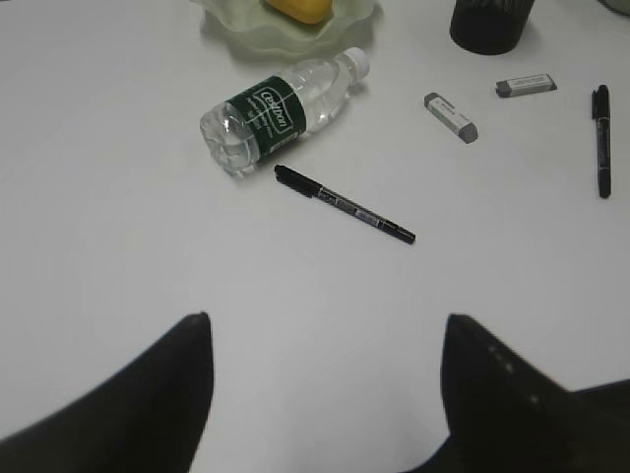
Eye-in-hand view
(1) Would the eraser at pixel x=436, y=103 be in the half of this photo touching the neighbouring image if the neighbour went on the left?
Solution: no
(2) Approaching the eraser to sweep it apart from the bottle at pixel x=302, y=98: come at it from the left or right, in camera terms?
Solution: left
